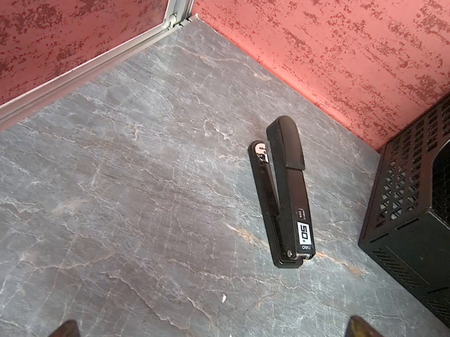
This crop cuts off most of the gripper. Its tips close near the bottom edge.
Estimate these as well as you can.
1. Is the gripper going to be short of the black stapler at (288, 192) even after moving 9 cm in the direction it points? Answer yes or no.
yes
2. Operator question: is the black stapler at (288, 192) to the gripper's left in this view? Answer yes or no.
no
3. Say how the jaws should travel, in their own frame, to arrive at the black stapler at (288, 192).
right 7.5 cm, down 4.1 cm, forward 16.8 cm
